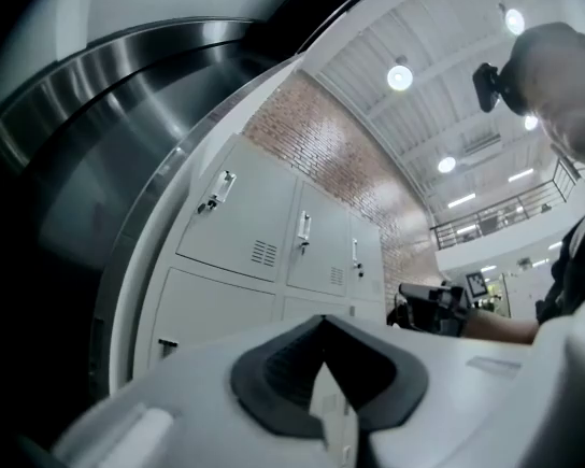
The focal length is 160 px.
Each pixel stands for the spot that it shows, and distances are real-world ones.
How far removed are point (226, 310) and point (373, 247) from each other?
73.2 cm

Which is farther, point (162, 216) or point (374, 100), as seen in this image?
point (374, 100)

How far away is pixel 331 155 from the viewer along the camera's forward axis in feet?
5.551

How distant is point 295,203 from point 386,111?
14.564 feet

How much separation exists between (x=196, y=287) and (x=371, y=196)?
7.017 ft

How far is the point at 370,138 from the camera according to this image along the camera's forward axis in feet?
9.978

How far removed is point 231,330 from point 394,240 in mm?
2218

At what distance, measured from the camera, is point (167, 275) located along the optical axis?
296 millimetres

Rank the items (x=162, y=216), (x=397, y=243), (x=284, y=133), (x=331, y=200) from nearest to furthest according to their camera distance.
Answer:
1. (x=162, y=216)
2. (x=331, y=200)
3. (x=284, y=133)
4. (x=397, y=243)

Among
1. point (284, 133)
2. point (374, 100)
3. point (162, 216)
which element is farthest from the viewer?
point (374, 100)

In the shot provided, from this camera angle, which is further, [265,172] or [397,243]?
[397,243]

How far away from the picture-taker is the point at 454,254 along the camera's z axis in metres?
3.098

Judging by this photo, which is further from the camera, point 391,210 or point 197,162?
point 391,210

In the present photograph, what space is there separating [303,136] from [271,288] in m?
1.587

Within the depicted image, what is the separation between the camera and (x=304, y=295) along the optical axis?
0.465m

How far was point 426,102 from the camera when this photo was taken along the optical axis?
97.78 inches

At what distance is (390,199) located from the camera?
2.396 m

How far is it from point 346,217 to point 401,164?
180.44 inches

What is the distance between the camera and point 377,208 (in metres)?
1.941

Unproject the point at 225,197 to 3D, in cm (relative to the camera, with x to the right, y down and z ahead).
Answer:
(-18.5, -10.0, 43.0)

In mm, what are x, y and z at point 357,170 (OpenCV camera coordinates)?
(843, -848, 1953)

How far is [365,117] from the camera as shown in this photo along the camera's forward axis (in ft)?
10.069

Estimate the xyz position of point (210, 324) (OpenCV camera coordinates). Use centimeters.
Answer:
(-18.1, 19.2, 30.9)
